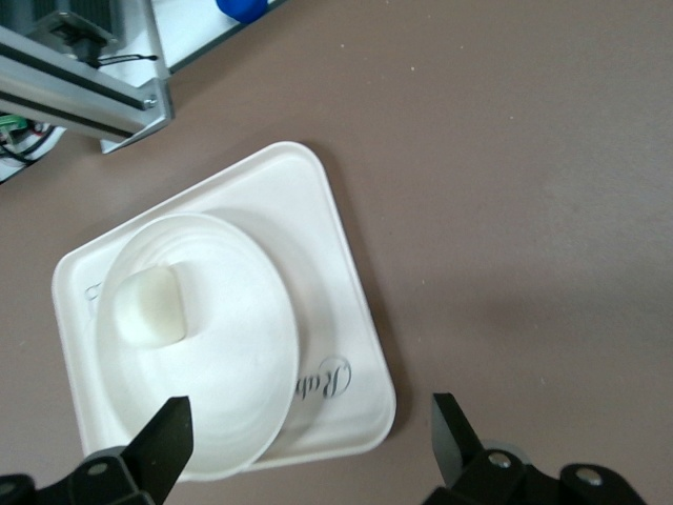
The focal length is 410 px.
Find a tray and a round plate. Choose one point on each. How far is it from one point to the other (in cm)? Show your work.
Tray: pixel (274, 195), depth ≈ 30.6 cm
Round plate: pixel (235, 363), depth ≈ 32.2 cm
Offset in the image plane ≈ 13.5 cm
Depth offset = 32.2 - 30.6 = 1.6 cm
Straight-line distance = √(offset in the image plane² + depth offset²) = √(13.5² + 1.6²) = 13.6 cm
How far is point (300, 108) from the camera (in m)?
0.304
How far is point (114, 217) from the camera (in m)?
0.381
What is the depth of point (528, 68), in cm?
24.3
